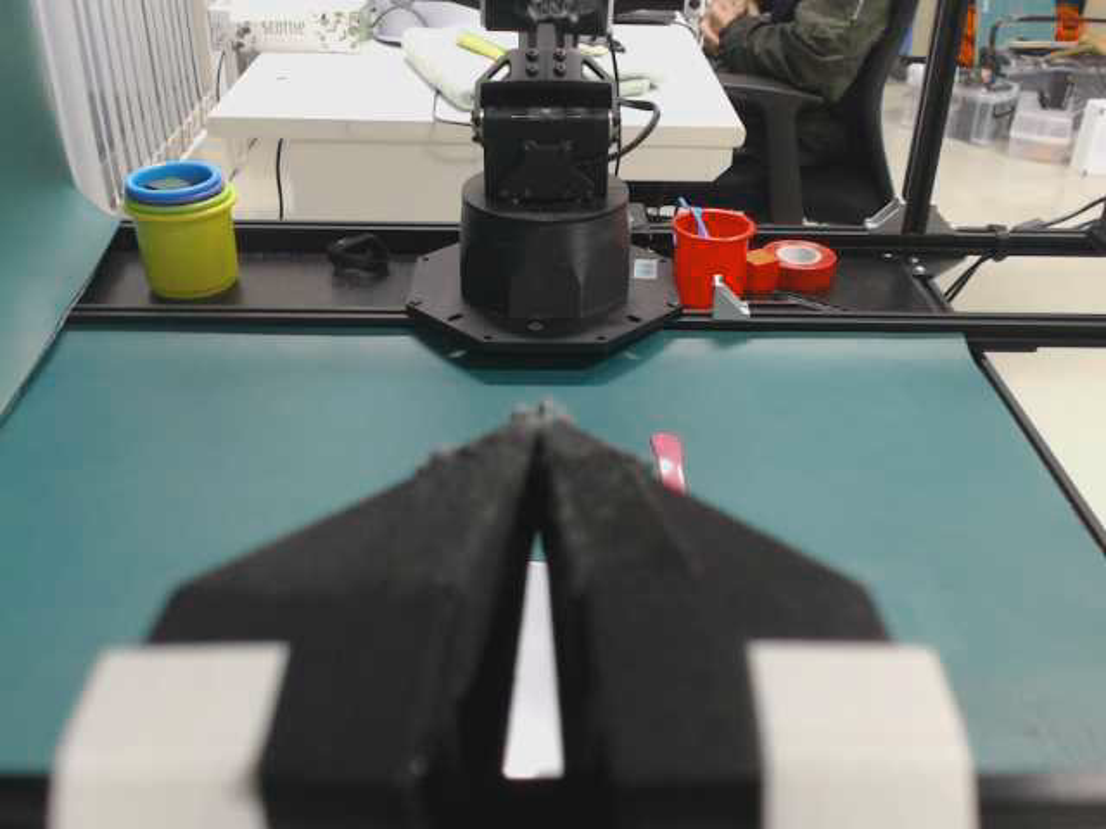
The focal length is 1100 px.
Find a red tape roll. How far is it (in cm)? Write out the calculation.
Position in the image: (799, 266)
Edges: (778, 267), (837, 267)
Size in pixels = 837 - 778 = 59 px
True size ≈ 4.6 cm
Depth = focal length · true size / size in pixels = 1100 · 4.6 / 59 = 85.8 cm
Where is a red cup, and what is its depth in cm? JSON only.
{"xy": [709, 256], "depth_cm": 79.4}
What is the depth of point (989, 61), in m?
3.807
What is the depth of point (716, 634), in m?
0.066
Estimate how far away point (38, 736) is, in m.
0.451
